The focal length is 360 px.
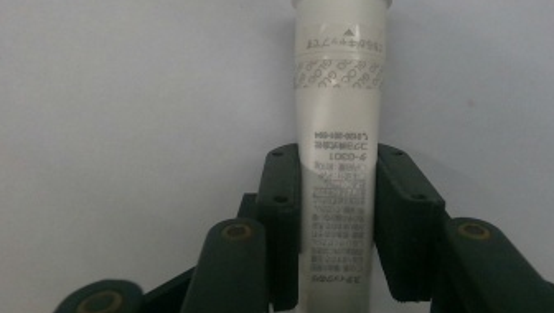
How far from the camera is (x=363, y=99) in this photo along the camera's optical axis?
0.075m

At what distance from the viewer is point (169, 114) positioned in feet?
0.355

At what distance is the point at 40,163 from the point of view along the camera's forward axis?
10.9 centimetres

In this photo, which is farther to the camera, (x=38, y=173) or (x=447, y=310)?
(x=38, y=173)

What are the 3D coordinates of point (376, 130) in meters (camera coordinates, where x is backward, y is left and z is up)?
(-0.076, -0.021, 0.005)

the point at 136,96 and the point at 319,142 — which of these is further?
the point at 136,96

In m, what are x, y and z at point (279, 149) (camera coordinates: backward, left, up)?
(-0.095, -0.001, 0.002)

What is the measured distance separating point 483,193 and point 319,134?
0.067 m

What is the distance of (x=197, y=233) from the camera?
0.109 metres

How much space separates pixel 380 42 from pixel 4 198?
11.5 centimetres

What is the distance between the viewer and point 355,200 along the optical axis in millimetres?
75

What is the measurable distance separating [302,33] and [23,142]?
0.286 feet

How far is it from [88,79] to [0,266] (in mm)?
60

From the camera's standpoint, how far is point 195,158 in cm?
10.8

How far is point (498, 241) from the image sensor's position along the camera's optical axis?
2.43 inches

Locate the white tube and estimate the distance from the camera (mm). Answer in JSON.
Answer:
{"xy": [338, 158], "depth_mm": 74}

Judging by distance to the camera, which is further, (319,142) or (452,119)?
(452,119)

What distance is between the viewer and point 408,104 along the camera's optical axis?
0.108 m
